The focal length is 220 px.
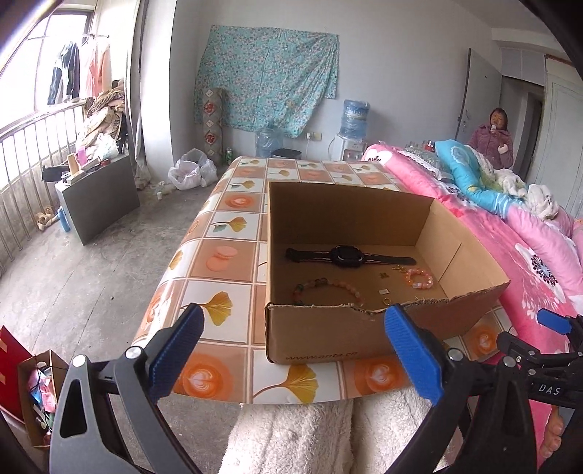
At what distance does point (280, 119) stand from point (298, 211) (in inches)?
77.95

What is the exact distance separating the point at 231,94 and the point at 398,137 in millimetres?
1768

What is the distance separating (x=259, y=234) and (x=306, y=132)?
197.8 cm

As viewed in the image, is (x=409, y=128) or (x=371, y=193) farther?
(x=409, y=128)

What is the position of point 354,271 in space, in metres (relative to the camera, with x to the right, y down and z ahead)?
(0.100, 0.042, 0.349)

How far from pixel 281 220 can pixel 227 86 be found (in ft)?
6.764

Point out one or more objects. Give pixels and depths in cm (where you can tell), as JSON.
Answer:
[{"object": "person", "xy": [492, 138]}, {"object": "open cardboard box", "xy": [328, 339], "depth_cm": 18.5}, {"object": "black watch", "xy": [346, 255], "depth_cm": 35.9}, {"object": "water dispenser", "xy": [353, 120]}, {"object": "multicolour bead bracelet", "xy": [328, 286]}, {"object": "pink bead bracelet", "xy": [419, 278]}]

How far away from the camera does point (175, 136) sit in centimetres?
152.0

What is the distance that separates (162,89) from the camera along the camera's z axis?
1180 millimetres

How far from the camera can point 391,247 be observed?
407 mm

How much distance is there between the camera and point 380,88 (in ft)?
5.572

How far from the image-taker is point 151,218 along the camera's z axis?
126.4 centimetres

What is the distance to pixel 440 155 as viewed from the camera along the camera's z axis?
0.786m

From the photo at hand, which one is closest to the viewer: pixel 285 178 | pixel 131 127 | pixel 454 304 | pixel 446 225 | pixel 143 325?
pixel 454 304

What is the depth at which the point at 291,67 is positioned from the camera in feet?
5.261

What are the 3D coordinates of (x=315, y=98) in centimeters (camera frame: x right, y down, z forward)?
(22.1, -140.9, 180.1)

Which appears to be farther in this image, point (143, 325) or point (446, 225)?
point (446, 225)

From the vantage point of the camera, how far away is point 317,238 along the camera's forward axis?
38.7cm
